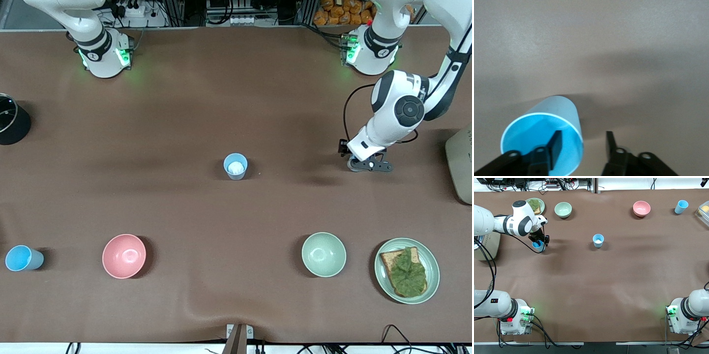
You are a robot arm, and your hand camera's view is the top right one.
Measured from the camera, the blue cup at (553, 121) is 21.5 cm away.
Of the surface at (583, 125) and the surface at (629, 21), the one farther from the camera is the surface at (583, 125).
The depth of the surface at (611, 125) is 22.4 cm.
